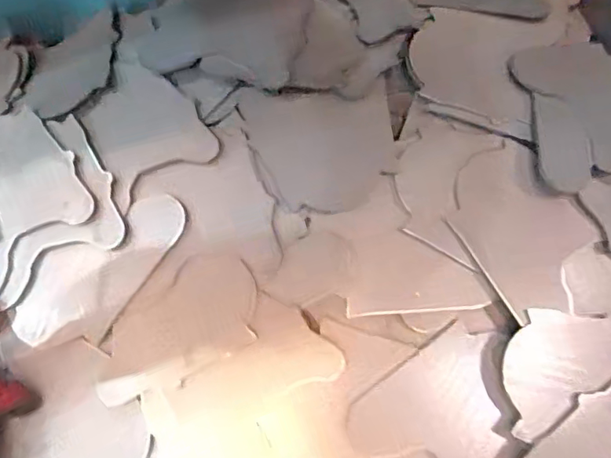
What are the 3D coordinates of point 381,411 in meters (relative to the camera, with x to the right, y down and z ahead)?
(0.056, 0.136, 0.402)

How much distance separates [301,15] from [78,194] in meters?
0.250

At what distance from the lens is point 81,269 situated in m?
0.417

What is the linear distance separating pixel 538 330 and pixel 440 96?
20.6 cm

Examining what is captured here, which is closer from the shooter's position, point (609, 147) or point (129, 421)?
point (129, 421)

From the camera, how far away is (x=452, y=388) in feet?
1.335

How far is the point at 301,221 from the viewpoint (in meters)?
0.425

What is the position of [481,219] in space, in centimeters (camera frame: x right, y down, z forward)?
(13.9, -0.8, 42.5)

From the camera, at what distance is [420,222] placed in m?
0.428

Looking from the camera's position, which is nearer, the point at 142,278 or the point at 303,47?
the point at 142,278

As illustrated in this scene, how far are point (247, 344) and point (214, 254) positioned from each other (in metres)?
0.075

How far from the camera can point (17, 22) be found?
20.41 inches

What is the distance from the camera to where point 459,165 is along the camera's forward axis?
0.439m

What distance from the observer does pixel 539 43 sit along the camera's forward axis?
47.3 cm

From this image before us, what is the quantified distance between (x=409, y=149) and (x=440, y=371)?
0.180 m

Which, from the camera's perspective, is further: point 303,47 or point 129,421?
point 303,47

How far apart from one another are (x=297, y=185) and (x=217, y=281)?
98 mm

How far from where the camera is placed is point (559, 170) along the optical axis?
1.398 feet

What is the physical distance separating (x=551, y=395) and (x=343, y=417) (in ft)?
0.498

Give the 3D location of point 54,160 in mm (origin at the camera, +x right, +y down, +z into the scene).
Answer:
(-203, -56, 436)

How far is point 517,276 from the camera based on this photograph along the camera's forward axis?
41.1cm
